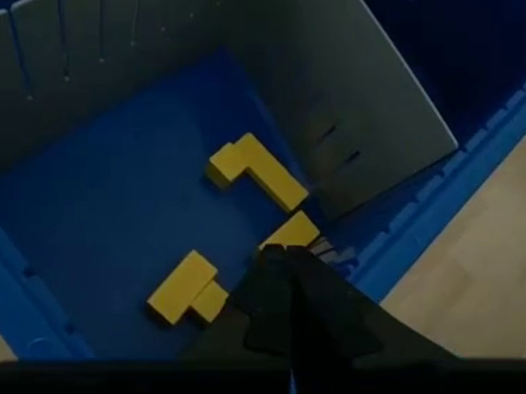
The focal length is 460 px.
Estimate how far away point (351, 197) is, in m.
0.414
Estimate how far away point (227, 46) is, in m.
0.489
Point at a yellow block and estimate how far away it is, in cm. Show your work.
Location: (173, 297)
Edge pixels: (160, 313), (205, 260)
Size in the image = √((205 - 160)² + (313 - 260)²) = 70 px
Physical size ≈ 5.7 cm
Depth = focal length × physical size / size in the image = 460 × 5.7 / 70 = 37.5 cm
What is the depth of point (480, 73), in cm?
49.7
